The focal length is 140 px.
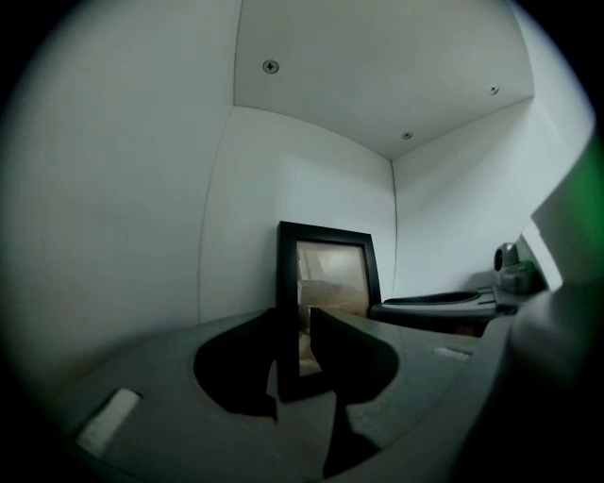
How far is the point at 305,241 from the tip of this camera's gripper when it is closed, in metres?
0.06

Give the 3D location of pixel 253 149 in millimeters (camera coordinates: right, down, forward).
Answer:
(-51, -96, 133)

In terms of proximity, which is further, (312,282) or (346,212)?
(346,212)

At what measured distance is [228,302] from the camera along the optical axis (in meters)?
0.12

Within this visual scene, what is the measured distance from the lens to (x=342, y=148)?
169 mm

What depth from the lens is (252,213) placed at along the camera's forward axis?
0.13 m

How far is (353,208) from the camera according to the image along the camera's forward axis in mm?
170

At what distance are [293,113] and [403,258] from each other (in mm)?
246

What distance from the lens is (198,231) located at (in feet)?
0.38

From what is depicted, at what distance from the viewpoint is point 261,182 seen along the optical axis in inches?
5.33

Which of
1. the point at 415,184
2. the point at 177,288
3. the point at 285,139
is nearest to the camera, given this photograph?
the point at 177,288

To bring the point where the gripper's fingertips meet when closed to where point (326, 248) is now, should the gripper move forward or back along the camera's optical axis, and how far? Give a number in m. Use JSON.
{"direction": "forward", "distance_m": 0.026}

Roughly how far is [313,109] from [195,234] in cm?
18.6

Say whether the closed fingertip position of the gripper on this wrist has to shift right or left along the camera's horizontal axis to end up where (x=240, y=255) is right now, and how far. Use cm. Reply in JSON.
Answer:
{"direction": "left", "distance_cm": 6.4}

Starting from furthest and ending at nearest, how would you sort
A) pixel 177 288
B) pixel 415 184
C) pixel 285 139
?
pixel 415 184, pixel 285 139, pixel 177 288

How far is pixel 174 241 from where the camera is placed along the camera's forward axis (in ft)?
0.35

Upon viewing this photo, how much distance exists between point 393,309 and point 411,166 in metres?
0.21

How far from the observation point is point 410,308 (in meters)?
0.08

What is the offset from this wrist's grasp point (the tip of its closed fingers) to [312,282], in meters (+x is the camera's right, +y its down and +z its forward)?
(0.003, -0.013, 0.019)

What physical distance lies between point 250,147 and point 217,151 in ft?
0.11

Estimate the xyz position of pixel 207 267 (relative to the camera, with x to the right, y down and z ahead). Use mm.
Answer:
(-87, 26, 117)

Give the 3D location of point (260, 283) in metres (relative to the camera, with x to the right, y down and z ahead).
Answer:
(-0.039, 0.042, 0.130)

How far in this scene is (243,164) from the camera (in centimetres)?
13.0

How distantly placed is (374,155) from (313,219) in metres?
0.15

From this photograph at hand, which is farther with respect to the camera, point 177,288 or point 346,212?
point 346,212

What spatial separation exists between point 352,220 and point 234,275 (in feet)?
0.48
